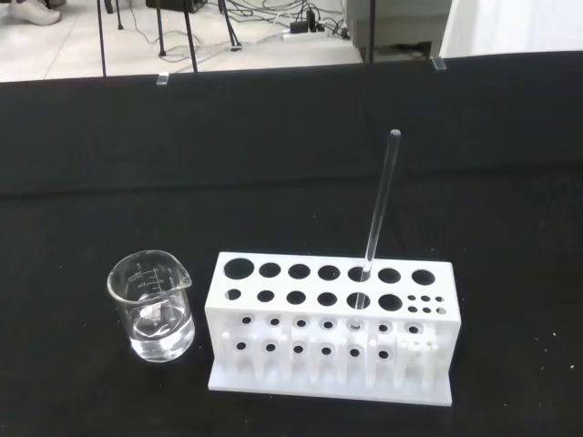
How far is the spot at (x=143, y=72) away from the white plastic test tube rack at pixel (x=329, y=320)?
2317 mm
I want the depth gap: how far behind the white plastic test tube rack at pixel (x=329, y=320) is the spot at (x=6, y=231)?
207 mm
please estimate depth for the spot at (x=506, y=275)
636 mm
